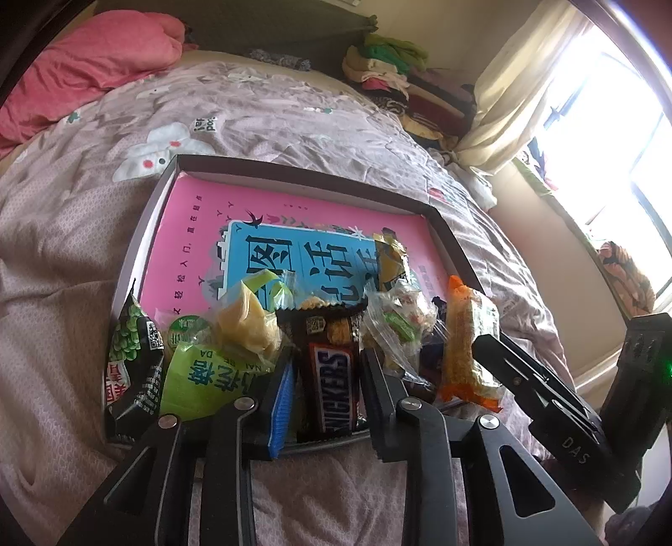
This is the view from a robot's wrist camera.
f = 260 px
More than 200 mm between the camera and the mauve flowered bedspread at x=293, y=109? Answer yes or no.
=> yes
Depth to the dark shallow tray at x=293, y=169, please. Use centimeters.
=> 23.3 cm or so.
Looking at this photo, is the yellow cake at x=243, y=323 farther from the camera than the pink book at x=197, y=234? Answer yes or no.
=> no
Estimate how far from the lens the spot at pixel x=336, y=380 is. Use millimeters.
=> Somewhere near 112 mm.
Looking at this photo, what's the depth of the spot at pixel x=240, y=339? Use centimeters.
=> I'd estimate 11.5 cm.
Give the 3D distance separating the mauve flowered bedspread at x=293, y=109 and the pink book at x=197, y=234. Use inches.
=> About 18.0 in apart.
